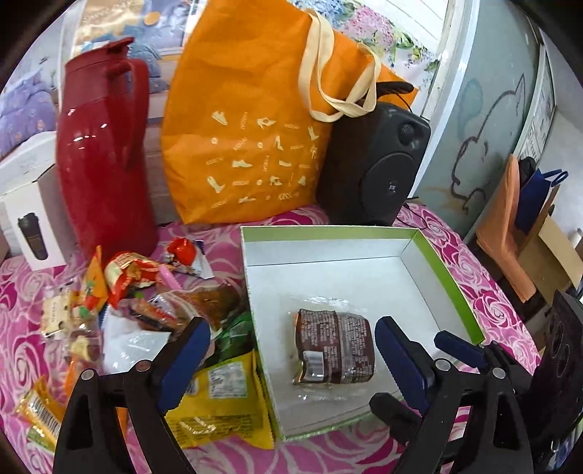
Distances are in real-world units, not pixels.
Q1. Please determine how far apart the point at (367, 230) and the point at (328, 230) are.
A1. roughly 6.3cm

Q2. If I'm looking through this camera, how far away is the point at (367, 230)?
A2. roughly 29.6cm

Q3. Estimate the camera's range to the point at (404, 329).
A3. roughly 27.2cm

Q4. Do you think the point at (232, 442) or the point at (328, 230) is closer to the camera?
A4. the point at (232, 442)

